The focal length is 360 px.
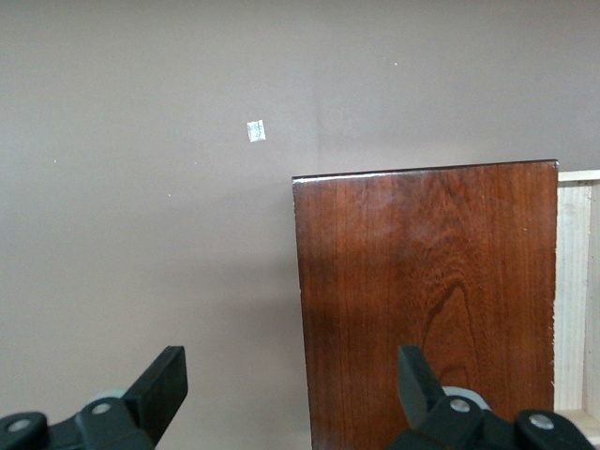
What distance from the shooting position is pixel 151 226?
568 mm

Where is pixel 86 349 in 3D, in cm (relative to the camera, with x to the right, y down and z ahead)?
(-35.6, 19.8, 59.2)

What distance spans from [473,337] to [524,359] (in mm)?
58

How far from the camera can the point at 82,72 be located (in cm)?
54.0

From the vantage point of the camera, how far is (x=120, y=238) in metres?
0.570

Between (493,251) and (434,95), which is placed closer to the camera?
(493,251)

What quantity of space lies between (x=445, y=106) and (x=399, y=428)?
441mm

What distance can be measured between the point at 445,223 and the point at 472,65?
1.053 feet

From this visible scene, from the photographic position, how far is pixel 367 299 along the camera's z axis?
36.2 cm

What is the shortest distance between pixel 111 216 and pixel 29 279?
0.569 feet

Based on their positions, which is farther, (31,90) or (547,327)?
(31,90)

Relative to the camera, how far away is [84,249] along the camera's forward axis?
0.573 meters

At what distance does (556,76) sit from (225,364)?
0.677 m

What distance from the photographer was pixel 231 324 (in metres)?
0.585

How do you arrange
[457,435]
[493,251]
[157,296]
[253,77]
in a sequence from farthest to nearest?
[157,296], [253,77], [493,251], [457,435]

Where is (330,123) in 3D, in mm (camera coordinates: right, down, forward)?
(41, -159, 546)

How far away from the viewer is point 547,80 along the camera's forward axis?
1.760ft

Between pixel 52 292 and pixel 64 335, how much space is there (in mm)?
72

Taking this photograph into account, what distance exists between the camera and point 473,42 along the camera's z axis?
1.743 ft

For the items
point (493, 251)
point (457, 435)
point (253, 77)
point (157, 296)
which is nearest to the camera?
point (457, 435)

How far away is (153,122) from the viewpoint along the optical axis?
0.548 meters

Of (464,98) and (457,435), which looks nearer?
(457,435)

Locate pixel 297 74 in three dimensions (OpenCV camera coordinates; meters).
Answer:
(-0.008, -0.230, 0.538)
